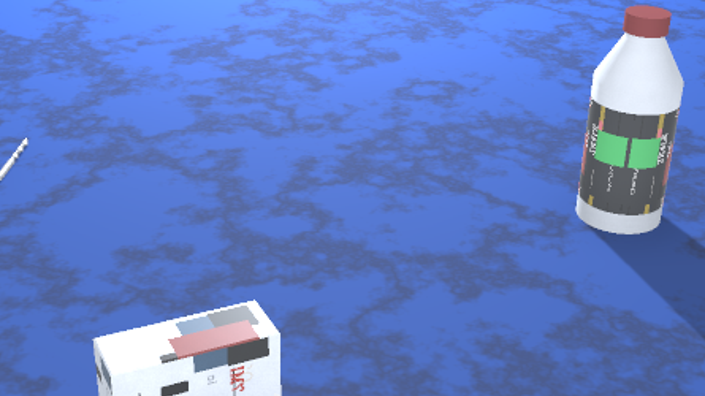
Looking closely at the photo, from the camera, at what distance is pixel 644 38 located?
27.38 inches

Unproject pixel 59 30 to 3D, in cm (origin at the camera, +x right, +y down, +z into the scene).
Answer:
(-30.5, -17.4, 111.0)

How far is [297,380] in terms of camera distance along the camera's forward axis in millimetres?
584

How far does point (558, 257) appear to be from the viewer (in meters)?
0.711

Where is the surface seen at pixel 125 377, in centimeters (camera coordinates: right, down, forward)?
(-9.5, 7.5, 44.7)

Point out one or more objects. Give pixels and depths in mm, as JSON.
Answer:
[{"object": "bottle", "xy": [631, 127], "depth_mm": 706}]

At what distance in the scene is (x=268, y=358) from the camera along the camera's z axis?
18.76 inches

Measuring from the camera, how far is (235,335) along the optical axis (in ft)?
1.544

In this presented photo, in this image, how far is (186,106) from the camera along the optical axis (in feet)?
3.061

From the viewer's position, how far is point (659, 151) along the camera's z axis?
0.717m

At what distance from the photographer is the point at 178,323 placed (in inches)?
18.81
